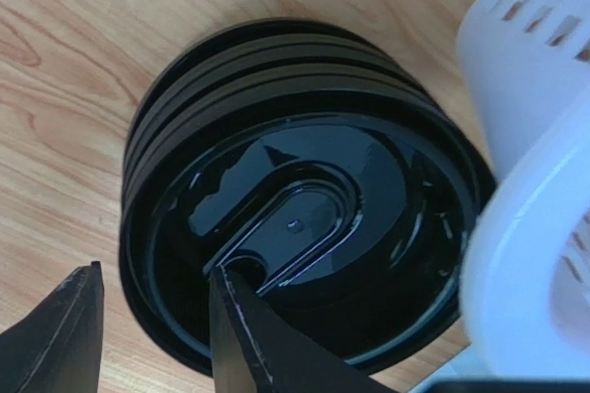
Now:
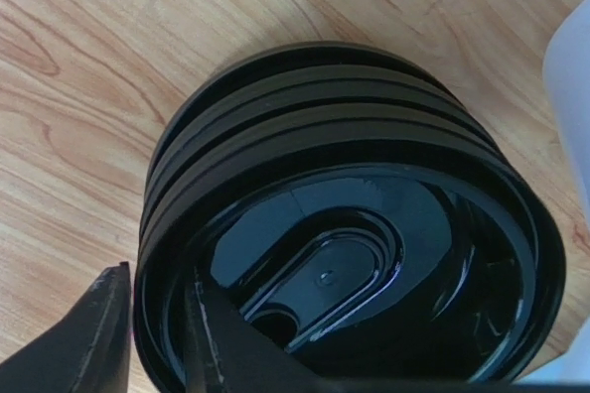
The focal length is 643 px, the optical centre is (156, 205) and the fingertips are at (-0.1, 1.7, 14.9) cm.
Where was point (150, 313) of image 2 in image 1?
[137, 273]
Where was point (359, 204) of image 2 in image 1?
[318, 157]
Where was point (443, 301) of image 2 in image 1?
[400, 248]
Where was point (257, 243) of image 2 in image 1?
[228, 195]
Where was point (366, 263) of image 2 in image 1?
[328, 212]
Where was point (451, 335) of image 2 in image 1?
[407, 283]
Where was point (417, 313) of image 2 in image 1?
[377, 259]
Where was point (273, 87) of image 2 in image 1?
[233, 55]
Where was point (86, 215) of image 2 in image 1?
[71, 199]
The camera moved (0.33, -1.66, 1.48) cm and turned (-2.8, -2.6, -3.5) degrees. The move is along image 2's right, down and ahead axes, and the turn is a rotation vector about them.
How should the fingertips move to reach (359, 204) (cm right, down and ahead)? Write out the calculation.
Same point in image 1: (318, 157)
Lens distortion: small
Without the rotation = (318, 157) rotated by (2.8, 2.6, 3.5) degrees = (354, 136)
Shift in y = 136 - 204 = -68 px
Pixels from centre = 136 - 205 = -69 px
Depth = (focal length * move down - pixels from centre * move ahead) / shift = (643 * (-1.66) - (-69) * 1.48) / (-68) = (-1067.38 - (-102.12)) / (-68) = -965.26 / (-68) = 14.2 cm
Right of the camera = (x - centre x) * depth / focal length = (359 - 156) * 14.2 / 643 = 4.5 cm
Down from the camera = (y - centre y) * depth / focal length = (204 - 205) * 14.2 / 643 = 0.0 cm
Offset = (right, down, depth) - fingertips = (4.5, 0.0, 14.2) - (-0.1, 1.7, 14.9) = (4.6, -1.7, -0.7) cm
Is that point where the fingertips would close? maybe
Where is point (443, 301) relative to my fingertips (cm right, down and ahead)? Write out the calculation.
Same point in image 1: (400, 248)
Lens distortion: small
Without the rotation = (400, 248) rotated by (2.8, 2.6, 3.5) degrees = (431, 233)
Shift in y = 233 - 301 = -68 px
Pixels from centre = 233 - 205 = 28 px
Depth = (focal length * move down - pixels from centre * move ahead) / shift = (643 * (-1.66) - 28 * 1.48) / (-68) = (-1067.38 - 41.44) / (-68) = -1108.82 / (-68) = 16.3 cm
Right of the camera = (x - centre x) * depth / focal length = (443 - 156) * 16.3 / 643 = 7.3 cm
Down from the camera = (y - centre y) * depth / focal length = (301 - 205) * 16.3 / 643 = 2.4 cm
Offset = (right, down, depth) - fingertips = (7.3, 2.4, 16.3) - (-0.1, 1.7, 14.9) = (7.4, 0.7, 1.4) cm
Is that point where the fingertips would close? no
